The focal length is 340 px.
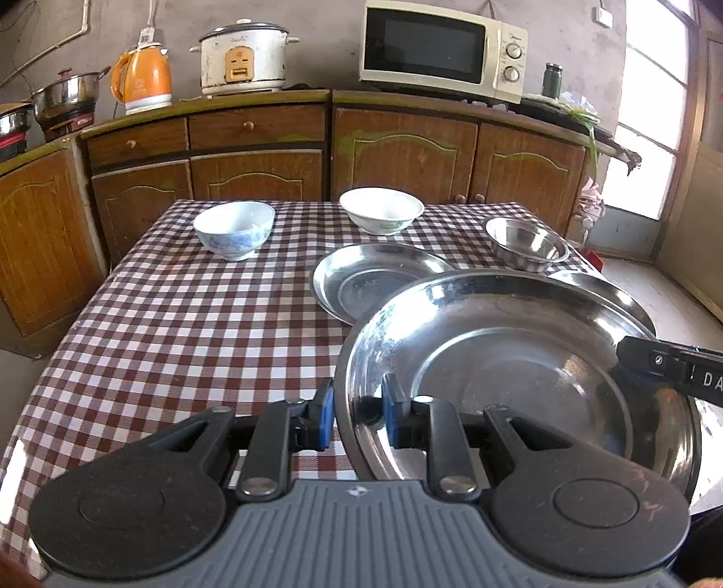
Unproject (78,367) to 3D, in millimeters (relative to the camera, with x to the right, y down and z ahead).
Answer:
(-328, 68, 286)

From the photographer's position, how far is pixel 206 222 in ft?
1.60

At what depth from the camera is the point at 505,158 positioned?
2.604 feet

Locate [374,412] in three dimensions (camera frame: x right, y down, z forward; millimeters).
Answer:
(7, 47, 148)

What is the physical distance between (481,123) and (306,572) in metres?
0.93

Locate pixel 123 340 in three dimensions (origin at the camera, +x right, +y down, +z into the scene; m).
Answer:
(-0.289, 0.040, 0.337)

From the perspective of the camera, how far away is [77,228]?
766 mm

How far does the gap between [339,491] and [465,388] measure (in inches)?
5.36

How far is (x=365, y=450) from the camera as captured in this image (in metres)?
0.12

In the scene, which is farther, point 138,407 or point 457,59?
point 457,59

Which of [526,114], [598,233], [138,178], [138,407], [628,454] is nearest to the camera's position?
[628,454]

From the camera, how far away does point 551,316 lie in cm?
20.5

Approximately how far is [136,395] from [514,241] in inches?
25.38

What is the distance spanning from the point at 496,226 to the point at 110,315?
65.2 centimetres

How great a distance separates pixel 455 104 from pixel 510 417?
0.85m

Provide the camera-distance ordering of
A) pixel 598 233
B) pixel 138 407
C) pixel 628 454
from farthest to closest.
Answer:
pixel 598 233 > pixel 138 407 > pixel 628 454

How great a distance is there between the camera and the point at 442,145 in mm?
778

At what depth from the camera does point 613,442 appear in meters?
0.14

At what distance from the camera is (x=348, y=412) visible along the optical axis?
13.3 cm

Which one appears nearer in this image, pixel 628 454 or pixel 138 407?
pixel 628 454

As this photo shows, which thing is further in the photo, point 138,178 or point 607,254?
point 607,254

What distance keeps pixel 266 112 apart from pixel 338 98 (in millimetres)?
183

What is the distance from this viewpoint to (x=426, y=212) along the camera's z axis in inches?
27.67
